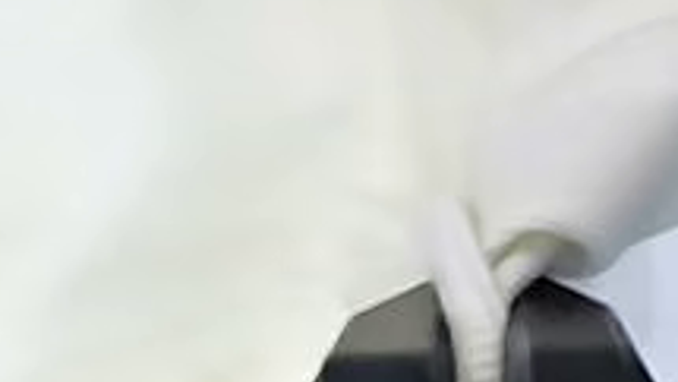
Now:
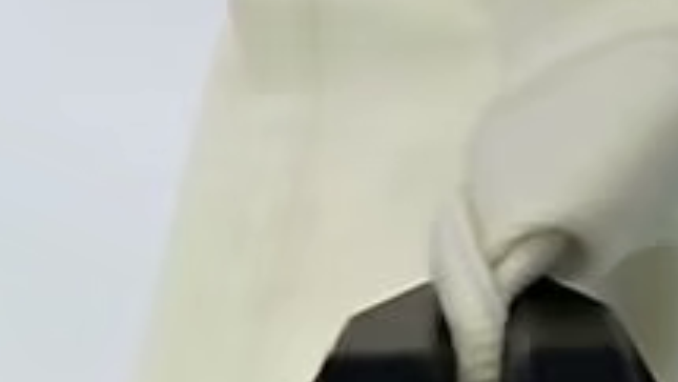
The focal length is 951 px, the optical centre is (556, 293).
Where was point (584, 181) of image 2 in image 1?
moved
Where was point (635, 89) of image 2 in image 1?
moved
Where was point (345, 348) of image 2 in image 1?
on the gripper
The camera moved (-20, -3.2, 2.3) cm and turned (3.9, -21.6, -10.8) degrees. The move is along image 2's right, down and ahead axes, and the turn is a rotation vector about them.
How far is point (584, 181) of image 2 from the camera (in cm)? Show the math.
Match in image 1: it moved, so can't triangulate
Estimated depth ≈ 8.6 cm
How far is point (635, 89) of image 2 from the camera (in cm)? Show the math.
Match in image 1: it moved, so can't triangulate
Estimated depth ≈ 9.1 cm
